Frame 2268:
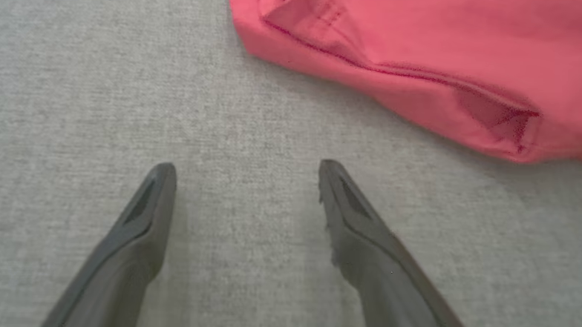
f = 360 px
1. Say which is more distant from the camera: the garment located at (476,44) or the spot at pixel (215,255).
the garment located at (476,44)
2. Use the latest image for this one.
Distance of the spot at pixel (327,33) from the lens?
12.4 cm
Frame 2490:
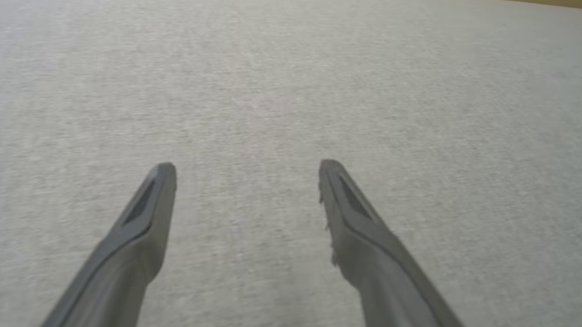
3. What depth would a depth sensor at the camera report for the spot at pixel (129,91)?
18.0 cm
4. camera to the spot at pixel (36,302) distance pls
10.9 cm
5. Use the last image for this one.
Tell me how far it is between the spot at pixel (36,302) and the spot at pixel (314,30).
22.9 cm
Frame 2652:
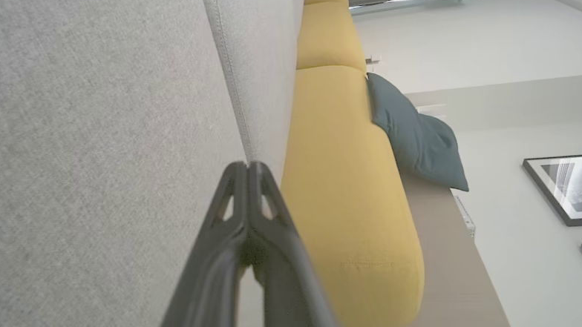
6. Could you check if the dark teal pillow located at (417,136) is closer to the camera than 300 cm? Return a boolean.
true
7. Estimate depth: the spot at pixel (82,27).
16.8 cm
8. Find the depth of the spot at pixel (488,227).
156.2 cm
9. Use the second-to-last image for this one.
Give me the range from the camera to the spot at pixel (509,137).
21.2 cm
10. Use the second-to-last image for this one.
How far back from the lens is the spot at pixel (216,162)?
16.0 cm
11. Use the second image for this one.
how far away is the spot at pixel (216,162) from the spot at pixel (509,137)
16.2 cm
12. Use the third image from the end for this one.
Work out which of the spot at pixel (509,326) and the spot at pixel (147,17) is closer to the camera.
the spot at pixel (509,326)
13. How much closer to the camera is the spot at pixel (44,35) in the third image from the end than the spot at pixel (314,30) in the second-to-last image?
13.7 cm
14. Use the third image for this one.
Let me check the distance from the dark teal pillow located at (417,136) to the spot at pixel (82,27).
132.4 cm
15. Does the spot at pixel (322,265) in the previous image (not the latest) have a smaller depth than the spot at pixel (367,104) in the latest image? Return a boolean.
true
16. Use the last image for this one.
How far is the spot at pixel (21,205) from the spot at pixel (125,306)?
9.0 cm
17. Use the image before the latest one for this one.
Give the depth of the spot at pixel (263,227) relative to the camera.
14.4 cm
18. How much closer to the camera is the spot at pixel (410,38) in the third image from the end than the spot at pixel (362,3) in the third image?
340.3 cm
